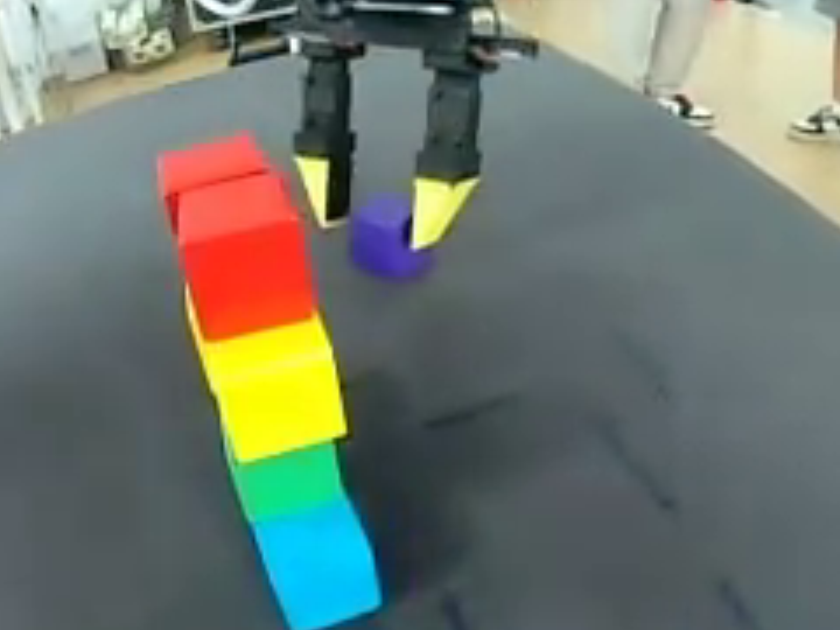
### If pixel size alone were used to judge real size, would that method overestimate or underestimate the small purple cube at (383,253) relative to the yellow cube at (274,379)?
Underestimate

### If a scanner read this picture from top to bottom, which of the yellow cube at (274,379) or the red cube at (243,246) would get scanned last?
The yellow cube

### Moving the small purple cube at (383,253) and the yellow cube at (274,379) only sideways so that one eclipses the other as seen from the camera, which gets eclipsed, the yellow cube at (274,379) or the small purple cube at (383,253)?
The small purple cube

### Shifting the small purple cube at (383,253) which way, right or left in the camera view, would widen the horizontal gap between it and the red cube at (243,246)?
Right

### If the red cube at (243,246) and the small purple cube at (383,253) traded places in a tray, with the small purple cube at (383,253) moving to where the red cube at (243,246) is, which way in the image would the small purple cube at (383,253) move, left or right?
Left

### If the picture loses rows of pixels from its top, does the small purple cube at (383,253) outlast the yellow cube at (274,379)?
No

